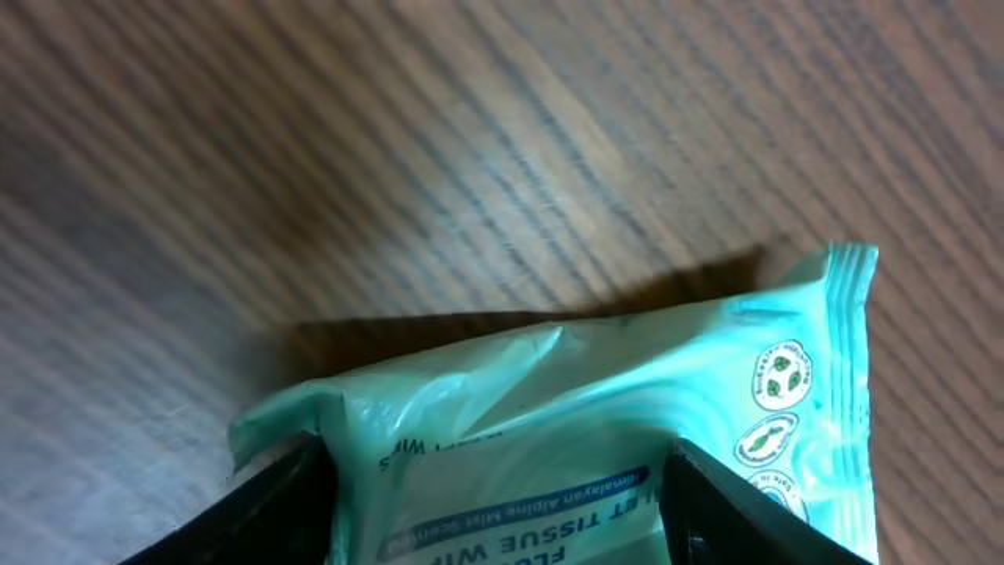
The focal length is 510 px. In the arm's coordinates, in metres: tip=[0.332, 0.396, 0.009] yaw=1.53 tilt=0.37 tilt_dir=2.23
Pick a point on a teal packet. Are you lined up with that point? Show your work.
Teal packet: at (499, 433)
Spot straight below the gripper: (496, 467)
Error right in the picture ≈ -0.001 m
Error up in the picture ≈ 0.011 m
Picture right, in the arm's axes = (cos(yaw), sin(yaw)) = (cos(1.53), sin(1.53)) = (0.041, 0.999)
Picture up, in the arm's axes = (-sin(yaw), cos(yaw)) = (-0.999, 0.041)
Move = error right × picture right + error up × picture up = -0.001 × (0.041, 0.999) + 0.011 × (-0.999, 0.041) = (-0.011, -0.001) m
New position = tip + move = (0.332, 0.396) + (-0.011, -0.001) = (0.321, 0.395) m
Length of the move = √((-0.011)² + (-0.001)²) = 0.011 m
Lined up (within 0.02 m)? 0.011 < 0.02, so yes
